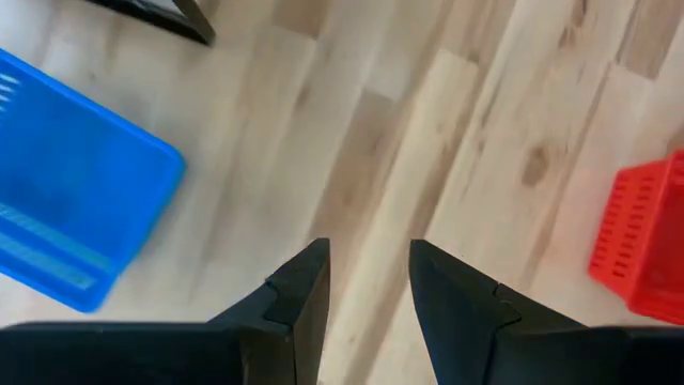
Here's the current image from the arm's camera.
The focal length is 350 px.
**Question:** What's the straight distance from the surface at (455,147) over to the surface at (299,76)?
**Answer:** ~135 mm.

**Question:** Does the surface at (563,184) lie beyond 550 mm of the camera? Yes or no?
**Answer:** No.

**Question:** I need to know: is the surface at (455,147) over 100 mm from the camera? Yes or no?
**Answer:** Yes.

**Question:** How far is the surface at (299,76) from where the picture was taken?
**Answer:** ~265 mm.

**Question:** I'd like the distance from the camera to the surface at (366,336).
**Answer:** ~283 mm.

